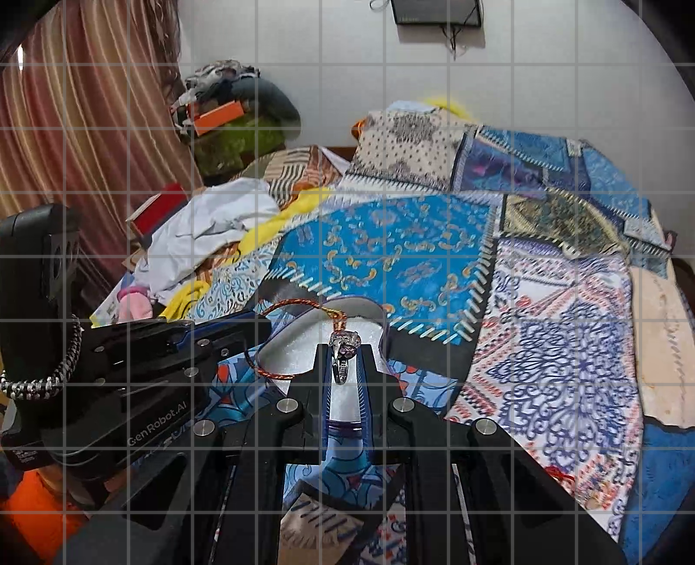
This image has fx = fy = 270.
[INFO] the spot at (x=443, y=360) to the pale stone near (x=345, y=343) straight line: 4.0 in
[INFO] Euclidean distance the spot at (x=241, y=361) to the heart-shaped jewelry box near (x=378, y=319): 4.9 in
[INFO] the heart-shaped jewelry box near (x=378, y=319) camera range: 7.7 in
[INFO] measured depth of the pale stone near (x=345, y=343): 5.1 in
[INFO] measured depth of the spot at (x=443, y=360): 7.4 in
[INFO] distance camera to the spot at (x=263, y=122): 52.8 in
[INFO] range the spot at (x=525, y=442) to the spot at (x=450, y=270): 6.6 in
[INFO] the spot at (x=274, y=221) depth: 18.2 in
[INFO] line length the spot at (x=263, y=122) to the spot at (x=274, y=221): 50.4 in
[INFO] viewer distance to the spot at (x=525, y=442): 4.0 in
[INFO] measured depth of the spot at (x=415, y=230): 11.4 in
